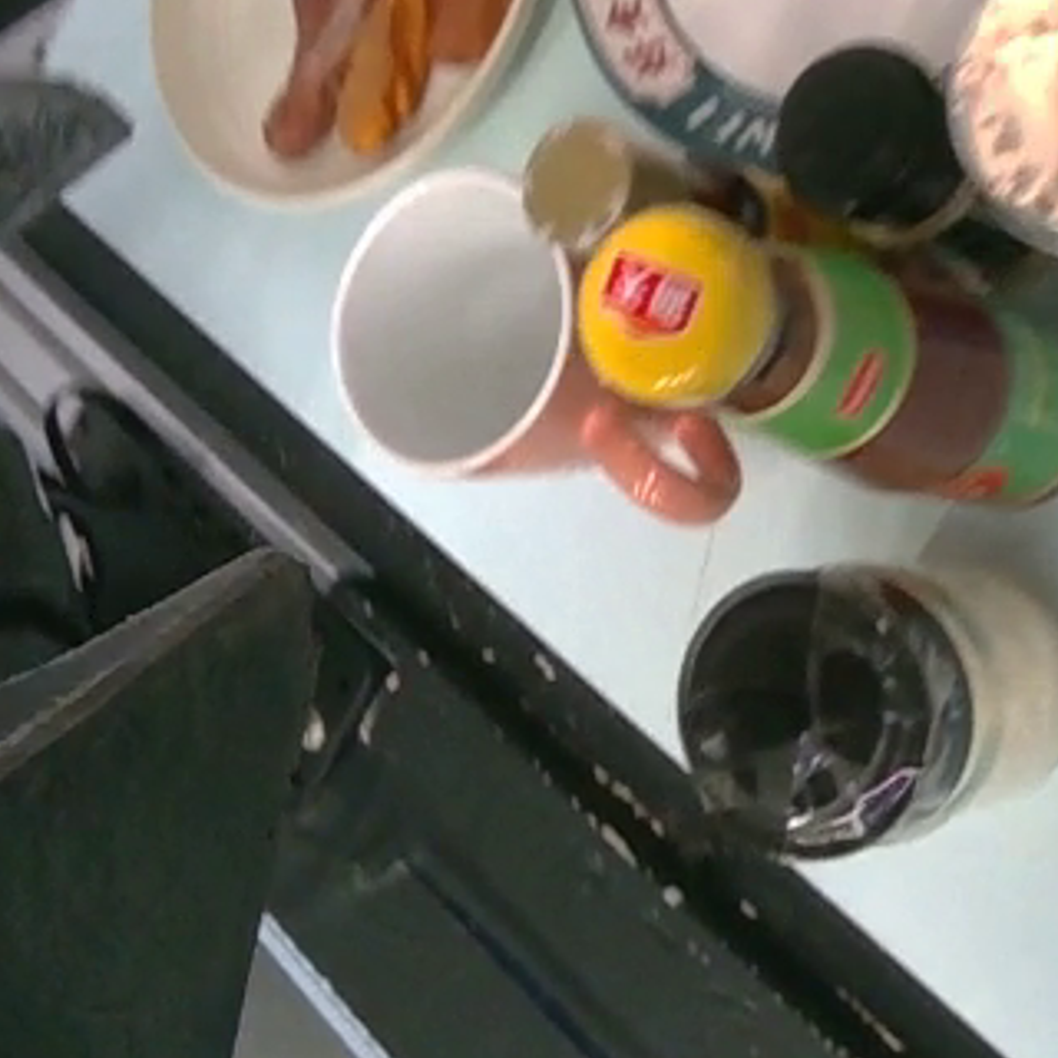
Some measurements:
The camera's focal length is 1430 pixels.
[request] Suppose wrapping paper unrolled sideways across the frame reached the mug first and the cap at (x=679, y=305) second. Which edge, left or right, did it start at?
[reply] left
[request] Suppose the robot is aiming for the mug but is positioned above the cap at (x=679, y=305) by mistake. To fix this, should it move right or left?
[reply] left
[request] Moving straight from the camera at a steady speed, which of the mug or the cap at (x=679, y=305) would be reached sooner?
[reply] the cap
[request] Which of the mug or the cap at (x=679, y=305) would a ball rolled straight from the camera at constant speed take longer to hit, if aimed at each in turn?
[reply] the mug
